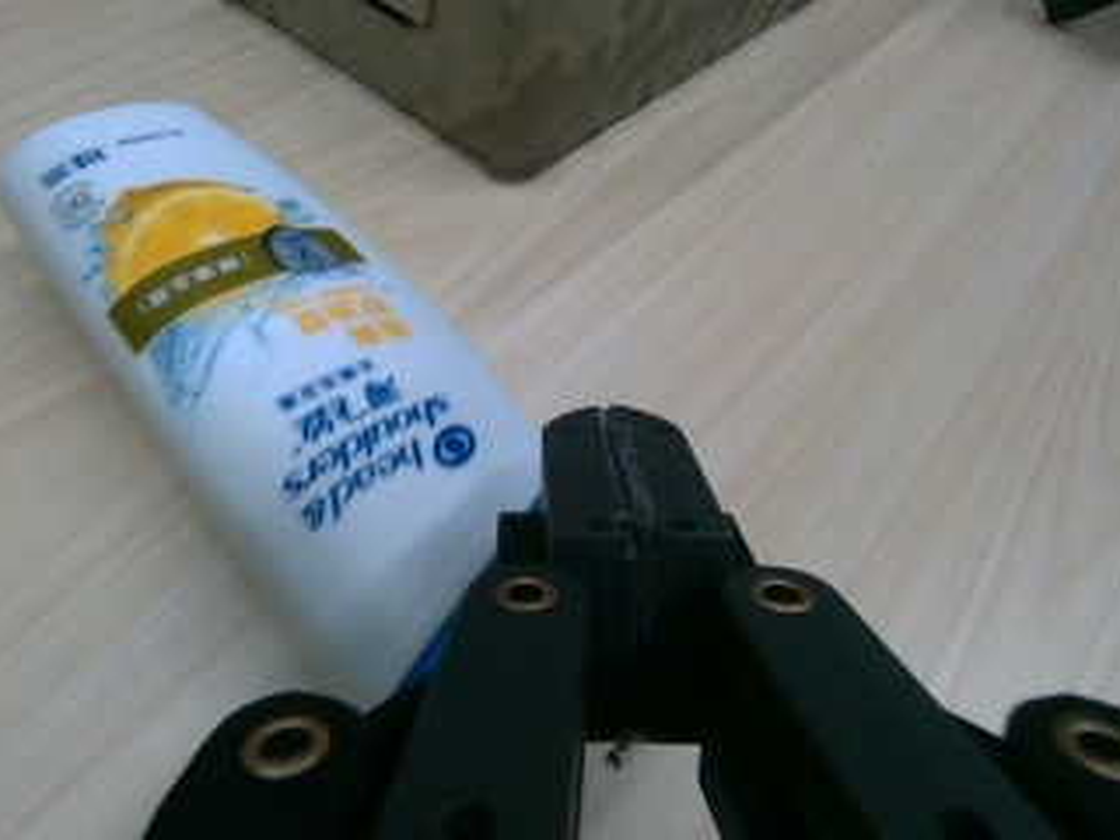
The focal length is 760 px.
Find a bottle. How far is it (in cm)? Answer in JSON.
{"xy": [351, 439], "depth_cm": 12.6}
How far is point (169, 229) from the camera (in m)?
0.148
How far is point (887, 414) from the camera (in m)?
0.190
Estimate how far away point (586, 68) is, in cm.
20.9
